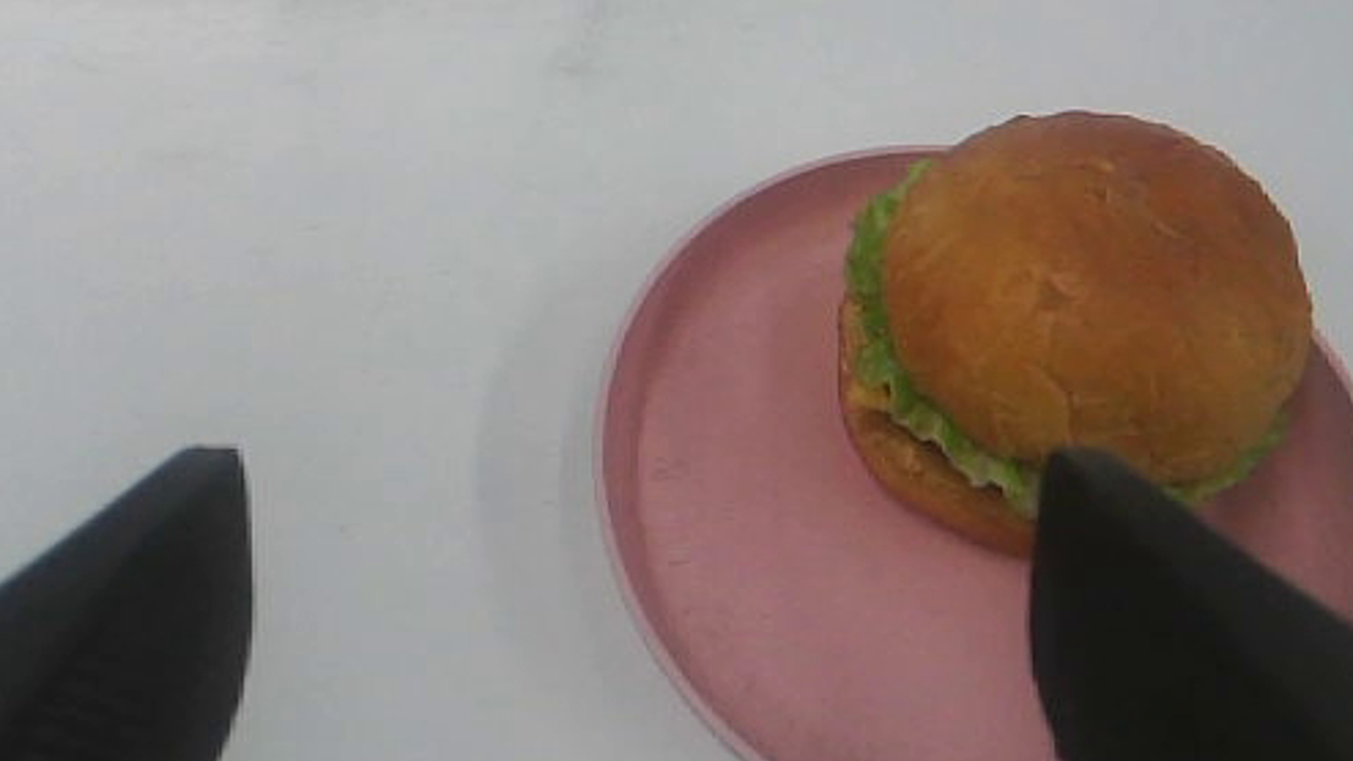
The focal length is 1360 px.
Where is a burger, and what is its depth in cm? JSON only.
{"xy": [1085, 299], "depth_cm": 32.0}
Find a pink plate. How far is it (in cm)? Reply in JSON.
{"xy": [729, 488], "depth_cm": 38.7}
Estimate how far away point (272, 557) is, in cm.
38.0
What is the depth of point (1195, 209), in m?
0.327
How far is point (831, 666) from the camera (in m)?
0.355
